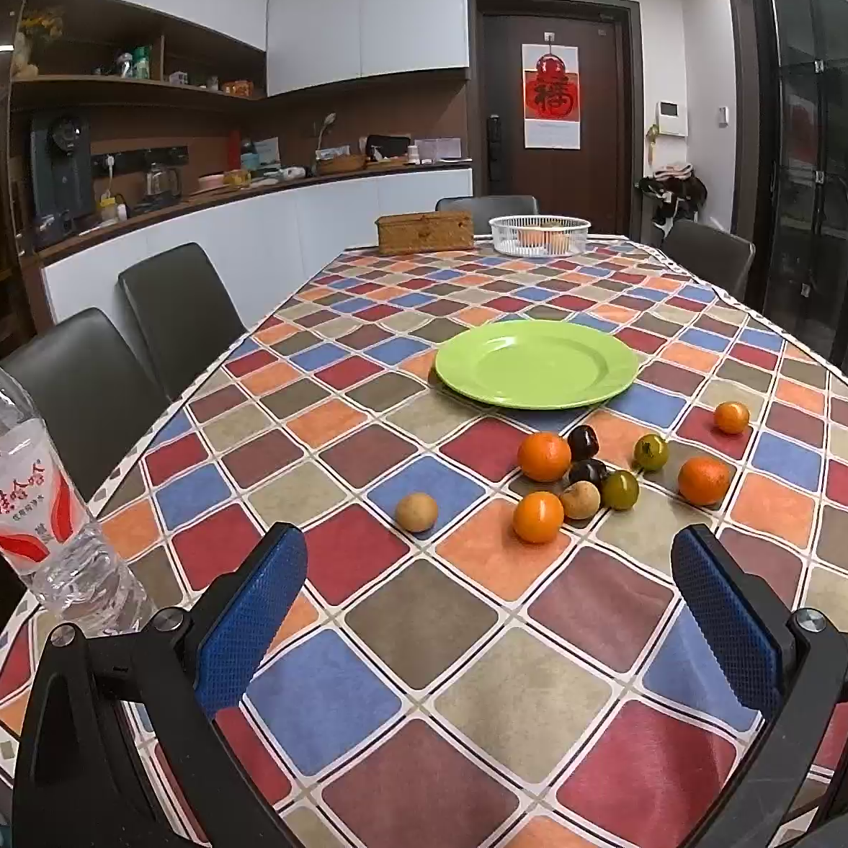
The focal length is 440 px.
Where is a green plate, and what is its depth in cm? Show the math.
Pixel: (537, 362)
Edges: (434, 359), (638, 369)
Size in the image = √((638 - 434)² + (369 - 359)²) = 204 px
True size ≈ 22.0 cm
Depth = focal length · true size / size in the image = 440 · 22.0 / 204 = 47.5 cm
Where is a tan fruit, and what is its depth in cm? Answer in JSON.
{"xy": [580, 500], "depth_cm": 28.5}
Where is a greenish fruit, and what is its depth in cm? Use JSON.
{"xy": [619, 488], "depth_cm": 29.3}
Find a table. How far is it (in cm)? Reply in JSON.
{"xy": [465, 689], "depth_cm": 19.2}
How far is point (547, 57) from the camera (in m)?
1.993
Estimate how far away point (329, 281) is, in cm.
91.8
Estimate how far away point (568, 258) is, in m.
1.016
